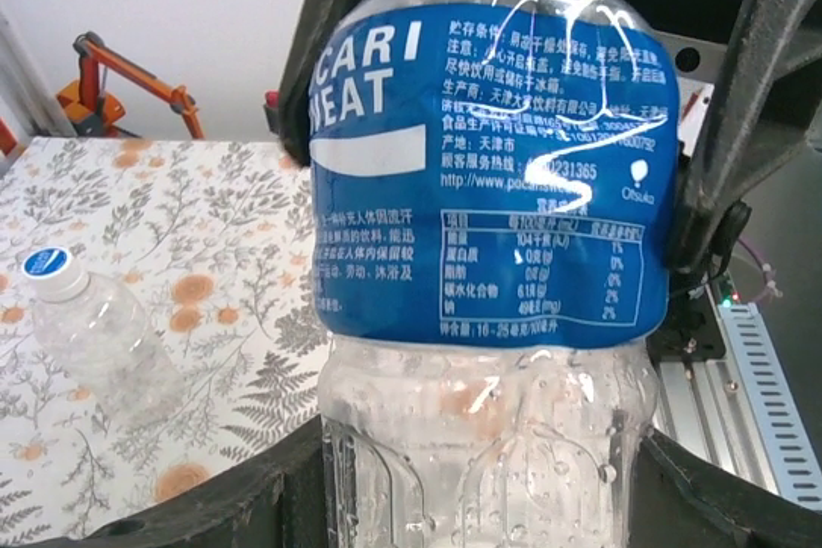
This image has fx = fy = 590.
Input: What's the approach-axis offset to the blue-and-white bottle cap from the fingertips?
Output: Roughly 19.3 centimeters.
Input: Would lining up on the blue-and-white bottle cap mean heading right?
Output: No.
